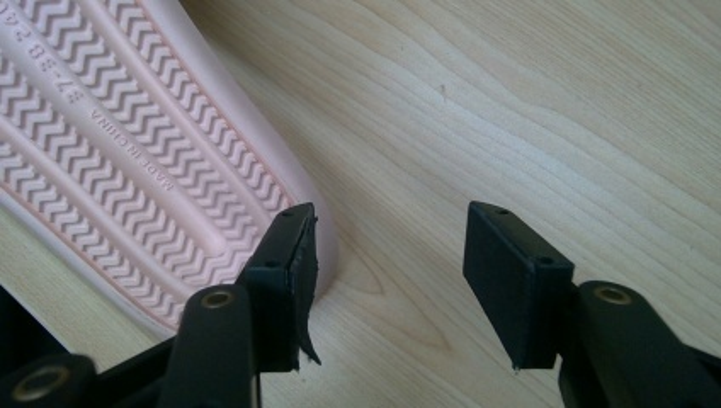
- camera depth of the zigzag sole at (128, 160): 14 cm
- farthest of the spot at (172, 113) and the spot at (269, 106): the spot at (269, 106)
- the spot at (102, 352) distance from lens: 18 cm
